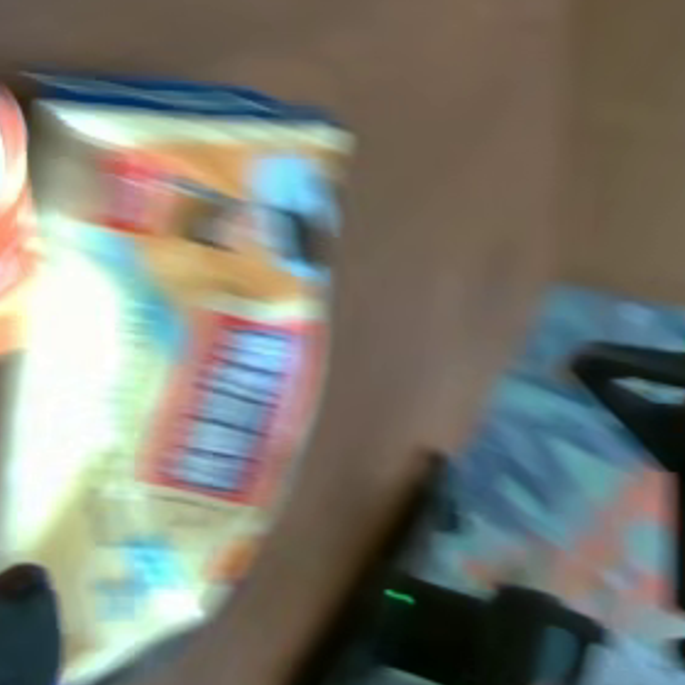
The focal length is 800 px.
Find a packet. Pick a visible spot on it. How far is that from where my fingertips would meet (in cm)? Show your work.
Where the fingertips would meet: at (441, 609), depth ≈ 9.5 cm
Packet: at (167, 377), depth ≈ 25.4 cm
Forward = object depth − fingertip depth = 25.4 − 9.5 = 15.9 cm
Right of the fingertips ≈ -8.9 cm
Down from the fingertips ≈ -1.8 cm
Distance = √(forward² + right² + down²) = √(15.9² + (-8.9)² + (-1.8)²) = 18.3 cm
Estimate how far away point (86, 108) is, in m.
0.209
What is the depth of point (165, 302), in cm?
23.3
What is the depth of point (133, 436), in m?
0.274
